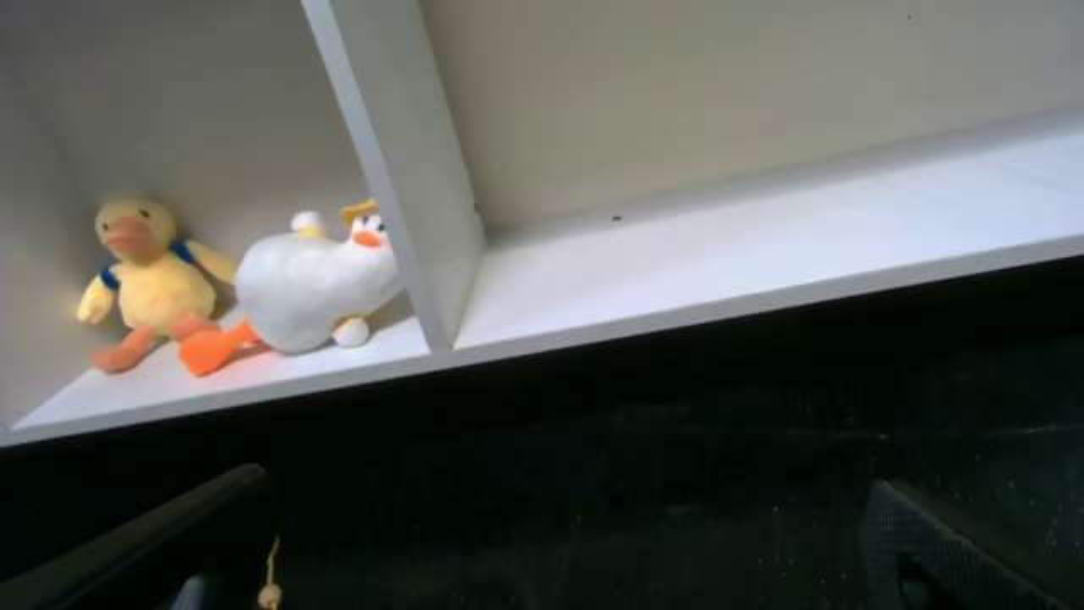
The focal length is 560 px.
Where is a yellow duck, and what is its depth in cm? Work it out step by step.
Pixel: (156, 282)
Endpoints: (143, 356), (171, 215)
Apparent size = √((171 - 143)² + (356 - 215)²) = 144 px
True size ≈ 11.2 cm
Depth = focal length · true size / apparent size = 560 · 11.2 / 144 = 43.6 cm
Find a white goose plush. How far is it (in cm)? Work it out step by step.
Pixel: (314, 282)
Endpoints: (275, 236), (297, 351)
Apparent size = √((297 - 275)² + (351 - 236)²) = 117 px
True size ≈ 7.4 cm
Depth = focal length · true size / apparent size = 560 · 7.4 / 117 = 35.4 cm
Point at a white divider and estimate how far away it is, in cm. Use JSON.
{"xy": [370, 31], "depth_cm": 28.0}
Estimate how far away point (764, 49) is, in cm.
43.6
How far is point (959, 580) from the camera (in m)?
0.07
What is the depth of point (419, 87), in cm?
35.8
